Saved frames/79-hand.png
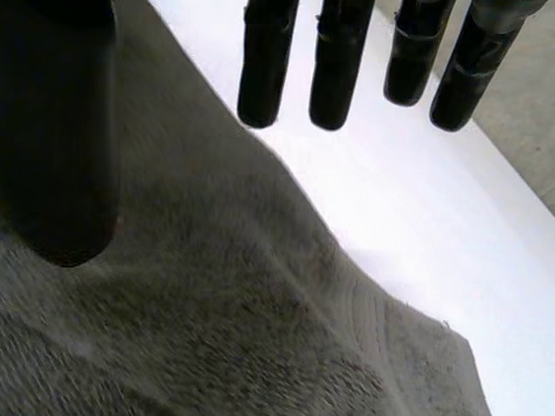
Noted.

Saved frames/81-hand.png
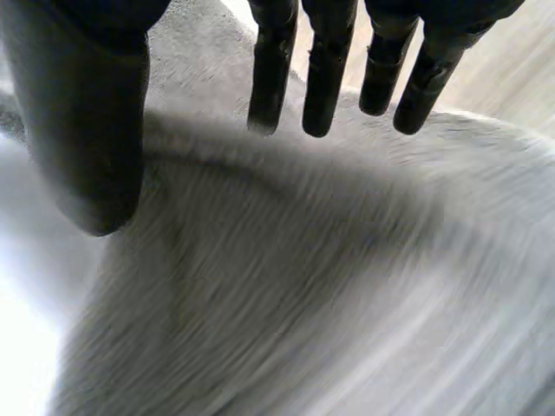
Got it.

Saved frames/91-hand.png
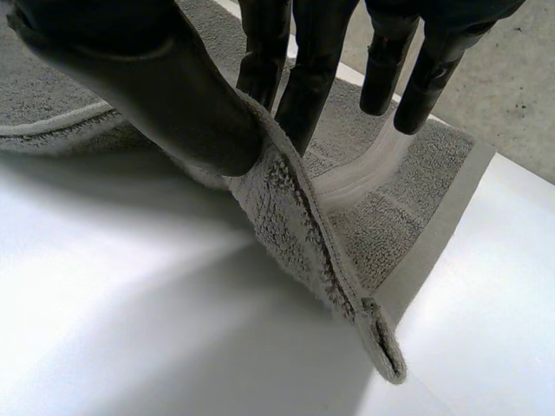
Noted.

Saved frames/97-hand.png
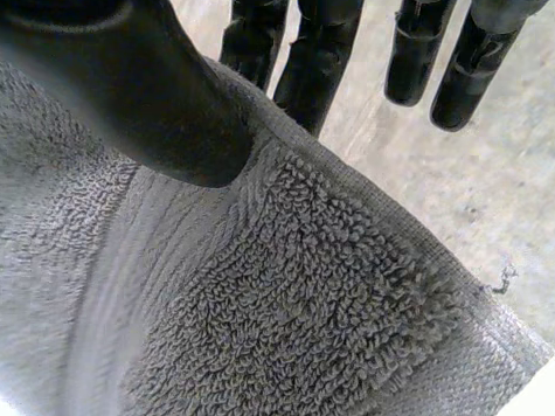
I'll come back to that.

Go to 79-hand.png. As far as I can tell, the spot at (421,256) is 0.35 m from the camera.
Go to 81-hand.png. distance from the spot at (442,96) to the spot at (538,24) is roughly 0.16 m
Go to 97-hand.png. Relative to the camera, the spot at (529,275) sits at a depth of 0.60 m.
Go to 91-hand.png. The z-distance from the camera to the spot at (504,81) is 0.55 m.
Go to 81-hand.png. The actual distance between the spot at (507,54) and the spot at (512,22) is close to 0.05 m.
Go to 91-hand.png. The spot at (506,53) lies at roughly 0.54 m from the camera.
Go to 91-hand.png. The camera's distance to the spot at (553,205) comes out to 0.47 m.
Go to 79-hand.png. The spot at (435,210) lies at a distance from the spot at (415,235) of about 0.06 m.
